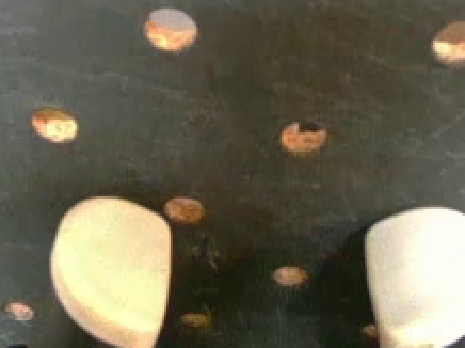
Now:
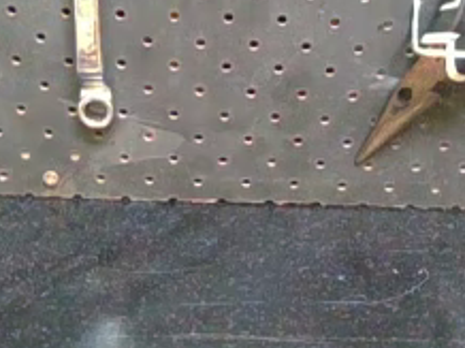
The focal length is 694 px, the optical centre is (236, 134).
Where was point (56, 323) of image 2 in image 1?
out of view
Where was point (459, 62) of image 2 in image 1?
out of view
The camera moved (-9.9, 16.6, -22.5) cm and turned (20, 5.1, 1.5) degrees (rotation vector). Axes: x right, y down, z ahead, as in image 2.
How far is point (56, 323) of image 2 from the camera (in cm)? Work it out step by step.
In image 1: out of view, so can't triangulate
Estimated depth ≈ 29.9 cm
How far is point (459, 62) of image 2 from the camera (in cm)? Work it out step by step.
In image 1: out of view, so can't triangulate
Estimated depth ≈ 31.5 cm
